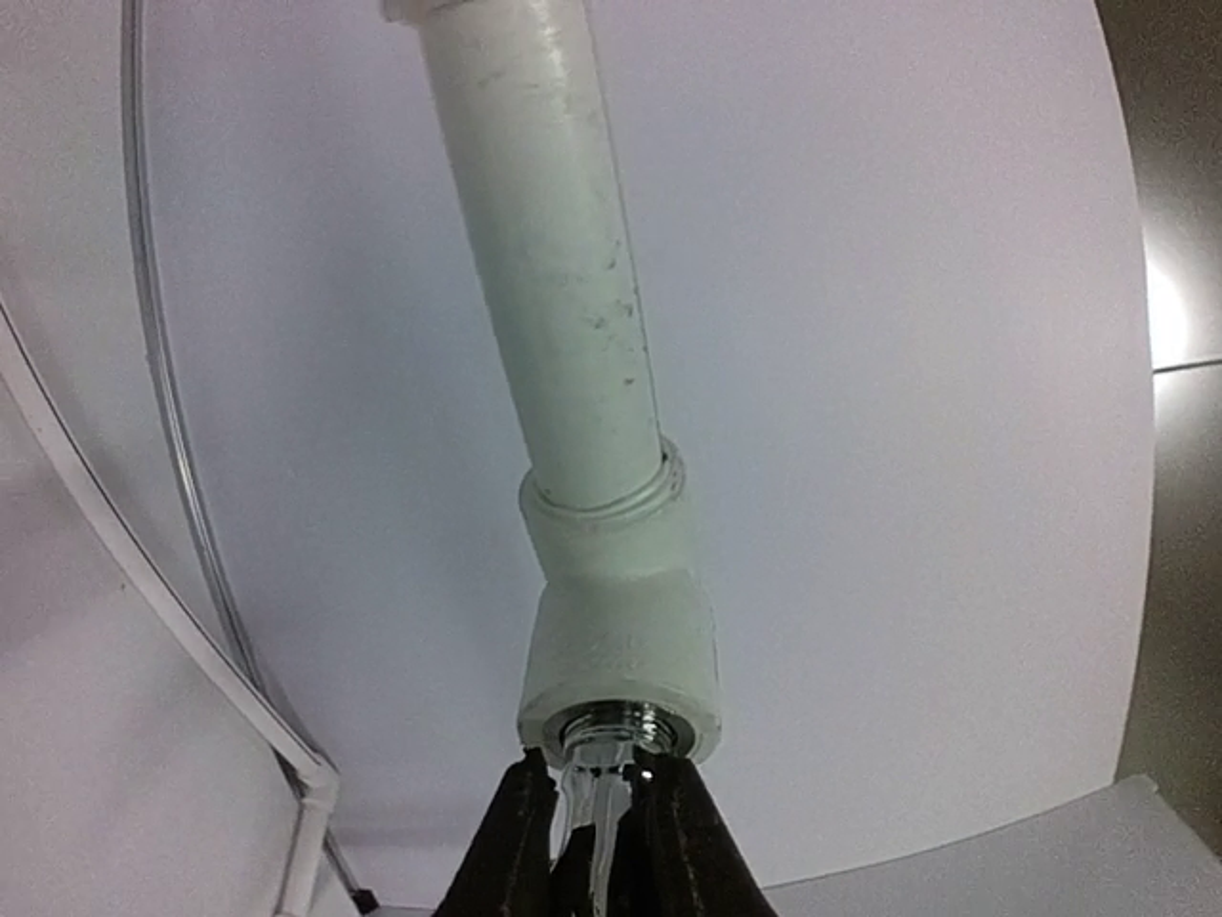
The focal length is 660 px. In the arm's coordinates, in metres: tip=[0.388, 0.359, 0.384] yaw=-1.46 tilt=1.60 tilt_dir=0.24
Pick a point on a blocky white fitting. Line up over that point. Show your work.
Blocky white fitting: pixel (621, 642)
Going straight down, the gripper lands at: (611, 789)
Gap right in the image ≈ -0.015 m
Gap up in the image ≈ 0.019 m
Image right, in the arm's axes = (cos(yaw), sin(yaw)) = (cos(-1.46), sin(-1.46)) = (0.111, -0.994)
Image up, in the arm's axes = (-sin(yaw), cos(yaw)) = (0.994, 0.111)
Move = gap right · image right + gap up · image up = -0.015 · (0.111, -0.994) + 0.019 · (0.994, 0.111) = (0.017, 0.017) m
New position = tip + move = (0.388, 0.359) + (0.017, 0.017) = (0.405, 0.376) m
Length of the move = √(0.017² + 0.017²) = 0.024 m
Lined up before the move (within 0.02 m)? 0.024 ≥ 0.02, so no
